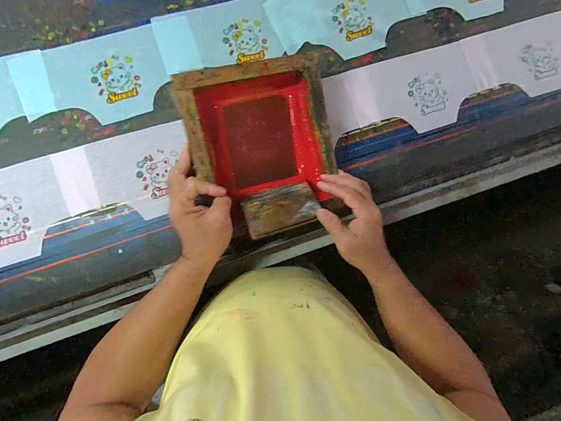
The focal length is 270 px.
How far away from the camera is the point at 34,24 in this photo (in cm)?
48.8

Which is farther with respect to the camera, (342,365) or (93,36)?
(93,36)

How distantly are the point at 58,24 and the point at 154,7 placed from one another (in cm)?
17.1

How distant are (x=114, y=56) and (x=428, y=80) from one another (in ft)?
1.999

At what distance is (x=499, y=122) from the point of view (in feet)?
1.879

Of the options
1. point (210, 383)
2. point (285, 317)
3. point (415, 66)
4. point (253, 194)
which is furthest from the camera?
point (415, 66)

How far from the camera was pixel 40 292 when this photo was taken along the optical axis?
486mm

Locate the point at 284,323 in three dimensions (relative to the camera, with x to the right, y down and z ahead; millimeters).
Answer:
(5, 146, 354)

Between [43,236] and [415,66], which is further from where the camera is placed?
[415,66]

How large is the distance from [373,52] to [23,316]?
2.670 feet

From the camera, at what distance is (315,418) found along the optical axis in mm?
256

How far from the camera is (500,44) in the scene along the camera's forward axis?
22.93 inches

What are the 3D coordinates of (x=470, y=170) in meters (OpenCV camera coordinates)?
(0.388, -0.081, 0.561)

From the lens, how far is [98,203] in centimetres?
47.9

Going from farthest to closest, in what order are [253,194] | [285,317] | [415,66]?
[415,66] → [253,194] → [285,317]

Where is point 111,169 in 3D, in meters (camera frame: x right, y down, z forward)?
(-0.299, -0.072, 0.485)

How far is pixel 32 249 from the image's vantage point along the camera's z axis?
46.9 centimetres

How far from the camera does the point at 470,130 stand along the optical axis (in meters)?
0.556

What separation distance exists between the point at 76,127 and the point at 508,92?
2.785ft

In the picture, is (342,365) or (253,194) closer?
(342,365)

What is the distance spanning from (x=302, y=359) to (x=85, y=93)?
0.556 meters

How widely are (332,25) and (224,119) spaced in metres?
0.299

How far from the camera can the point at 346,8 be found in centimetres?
54.3
